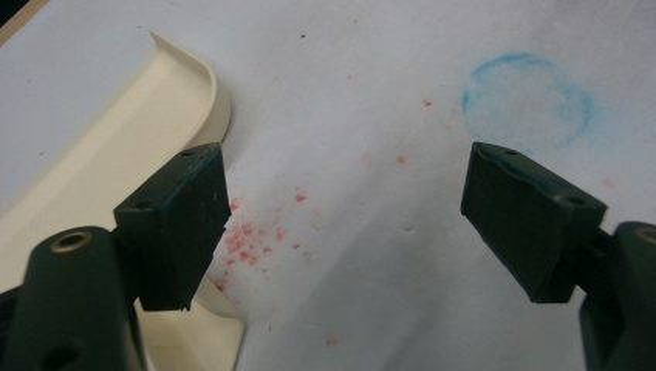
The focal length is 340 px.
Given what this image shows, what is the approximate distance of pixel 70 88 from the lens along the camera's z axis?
0.780 feet

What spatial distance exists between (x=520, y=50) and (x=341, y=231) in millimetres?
109

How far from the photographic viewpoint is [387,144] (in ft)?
0.475

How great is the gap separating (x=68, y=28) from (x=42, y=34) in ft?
0.101

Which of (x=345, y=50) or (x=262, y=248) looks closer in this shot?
(x=262, y=248)

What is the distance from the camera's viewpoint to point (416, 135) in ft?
0.467

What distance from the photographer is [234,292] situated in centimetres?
13.9

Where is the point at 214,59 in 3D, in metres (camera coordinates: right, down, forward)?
(-0.069, -0.076, 0.202)

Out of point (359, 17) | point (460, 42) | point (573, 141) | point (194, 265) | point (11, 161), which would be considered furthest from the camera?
point (11, 161)

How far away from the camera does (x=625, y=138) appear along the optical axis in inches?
4.65

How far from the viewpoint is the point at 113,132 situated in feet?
0.660

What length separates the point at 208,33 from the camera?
214mm

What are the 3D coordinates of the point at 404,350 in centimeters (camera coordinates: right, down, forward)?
(2.6, 5.5, 11.3)

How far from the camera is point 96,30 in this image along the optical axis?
259 mm

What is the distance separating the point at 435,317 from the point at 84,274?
0.101 meters

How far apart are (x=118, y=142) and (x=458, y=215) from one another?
0.622 ft

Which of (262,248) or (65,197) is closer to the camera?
(262,248)

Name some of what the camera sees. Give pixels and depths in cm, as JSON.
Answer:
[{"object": "dustpan", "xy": [93, 170], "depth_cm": 19.3}]
